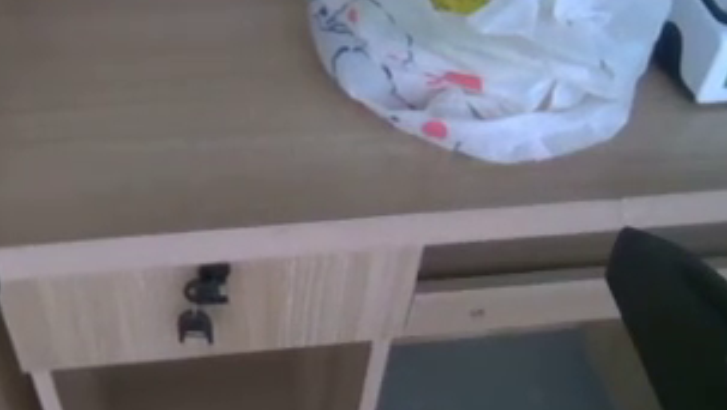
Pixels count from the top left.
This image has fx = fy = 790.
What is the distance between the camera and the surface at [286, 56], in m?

~0.62 m

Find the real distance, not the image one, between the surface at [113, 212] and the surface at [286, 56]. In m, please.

~0.21 m

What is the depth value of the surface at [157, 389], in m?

~1.01 m

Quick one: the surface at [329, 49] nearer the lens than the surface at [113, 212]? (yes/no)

no

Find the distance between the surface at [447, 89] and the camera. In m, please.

~0.54 m

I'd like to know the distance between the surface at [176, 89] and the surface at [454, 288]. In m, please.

~0.25 m

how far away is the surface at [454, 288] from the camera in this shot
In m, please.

~0.60 m

